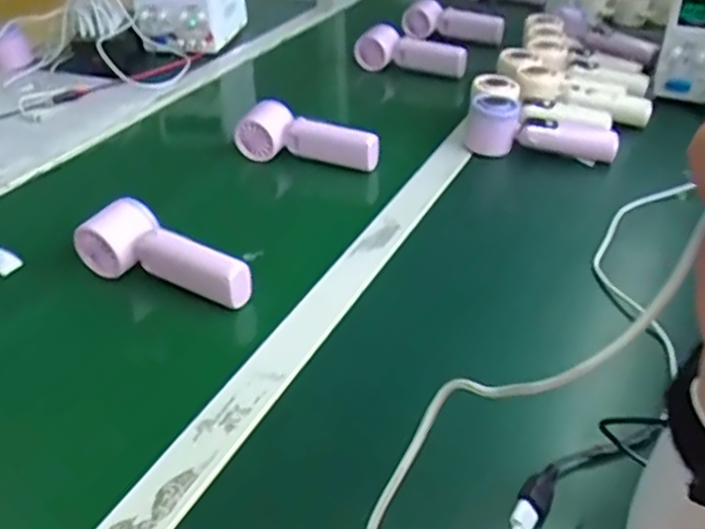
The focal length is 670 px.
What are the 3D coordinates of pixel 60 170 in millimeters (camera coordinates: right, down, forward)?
(-359, -116, 821)

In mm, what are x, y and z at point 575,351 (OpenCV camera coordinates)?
(199, 78, 595)

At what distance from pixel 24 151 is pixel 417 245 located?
0.511 metres

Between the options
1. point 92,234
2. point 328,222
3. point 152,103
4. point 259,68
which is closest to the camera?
point 92,234

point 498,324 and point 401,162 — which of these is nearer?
point 498,324

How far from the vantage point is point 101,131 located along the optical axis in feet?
2.877

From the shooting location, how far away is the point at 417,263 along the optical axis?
0.627m

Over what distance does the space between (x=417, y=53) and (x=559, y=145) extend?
366 millimetres

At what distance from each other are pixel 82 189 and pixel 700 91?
801 millimetres

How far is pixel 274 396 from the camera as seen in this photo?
18.78 inches

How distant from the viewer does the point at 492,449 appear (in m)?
0.606

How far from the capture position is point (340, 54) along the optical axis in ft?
4.682

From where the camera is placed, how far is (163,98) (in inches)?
38.55

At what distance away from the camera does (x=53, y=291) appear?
843mm

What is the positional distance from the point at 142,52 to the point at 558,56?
672 mm

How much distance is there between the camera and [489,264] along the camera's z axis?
0.587m

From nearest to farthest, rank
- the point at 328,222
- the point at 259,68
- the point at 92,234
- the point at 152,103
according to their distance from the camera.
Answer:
the point at 92,234
the point at 328,222
the point at 152,103
the point at 259,68

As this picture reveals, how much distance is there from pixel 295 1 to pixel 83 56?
1.860ft

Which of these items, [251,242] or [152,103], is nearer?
[251,242]

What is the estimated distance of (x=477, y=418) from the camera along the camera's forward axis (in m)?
0.613

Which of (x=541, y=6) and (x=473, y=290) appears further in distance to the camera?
(x=541, y=6)

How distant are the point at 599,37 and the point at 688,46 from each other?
0.774 ft

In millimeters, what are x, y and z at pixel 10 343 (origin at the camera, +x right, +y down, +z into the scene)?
(-421, 98, 820)
